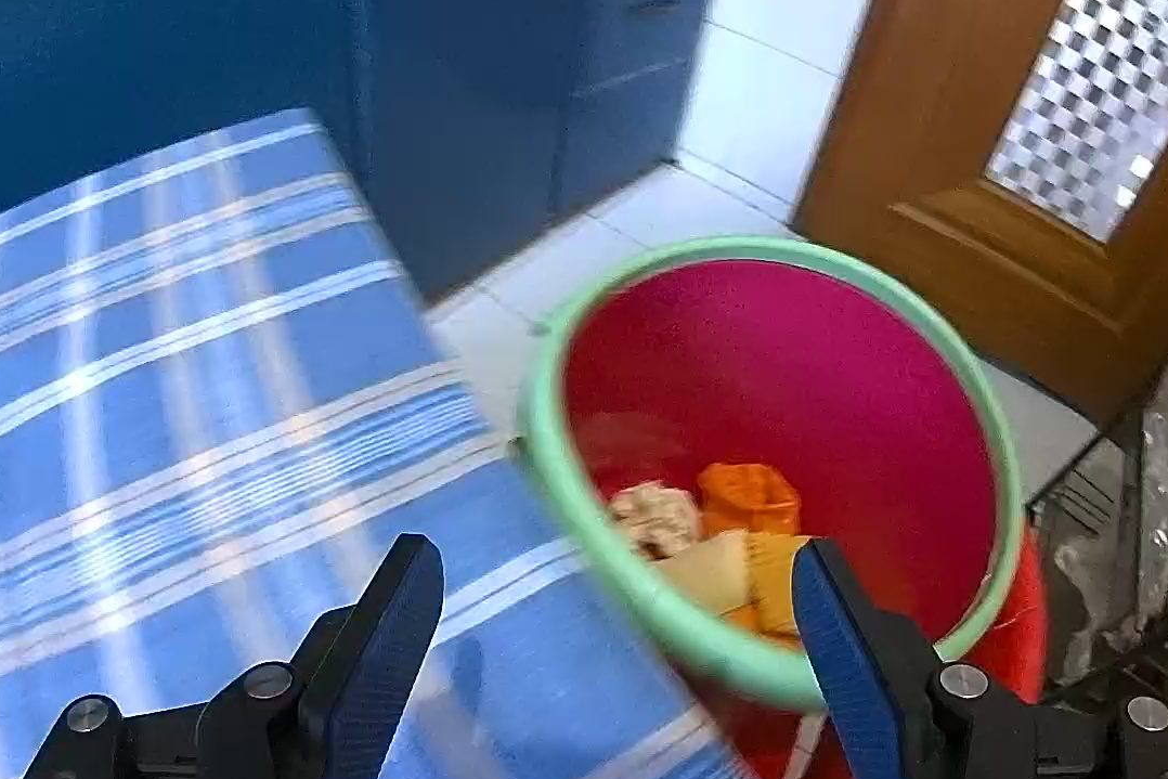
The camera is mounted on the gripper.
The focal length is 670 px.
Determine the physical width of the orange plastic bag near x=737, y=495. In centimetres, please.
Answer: 6.9 cm
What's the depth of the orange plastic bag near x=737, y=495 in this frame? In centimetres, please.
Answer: 45.2 cm
